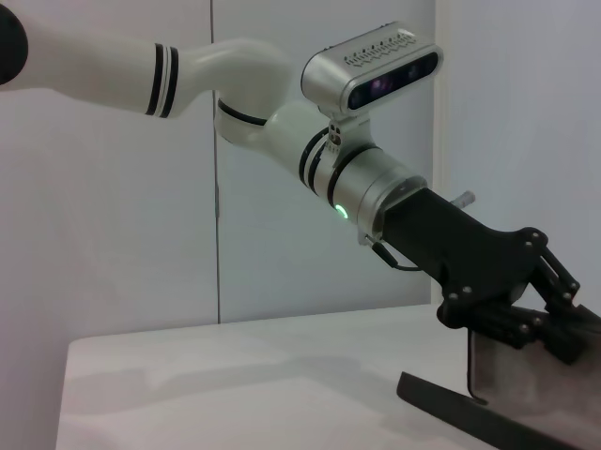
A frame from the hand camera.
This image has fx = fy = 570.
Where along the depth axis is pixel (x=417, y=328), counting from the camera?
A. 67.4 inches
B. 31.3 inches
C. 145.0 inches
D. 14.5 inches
B
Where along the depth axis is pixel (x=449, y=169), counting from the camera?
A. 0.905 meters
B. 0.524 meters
A
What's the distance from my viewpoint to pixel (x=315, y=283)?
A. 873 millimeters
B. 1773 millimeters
A
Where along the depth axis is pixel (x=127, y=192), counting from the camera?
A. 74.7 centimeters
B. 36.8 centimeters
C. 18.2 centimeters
A
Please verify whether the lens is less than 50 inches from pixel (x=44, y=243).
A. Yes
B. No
A
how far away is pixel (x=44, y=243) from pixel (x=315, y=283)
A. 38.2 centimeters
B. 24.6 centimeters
A
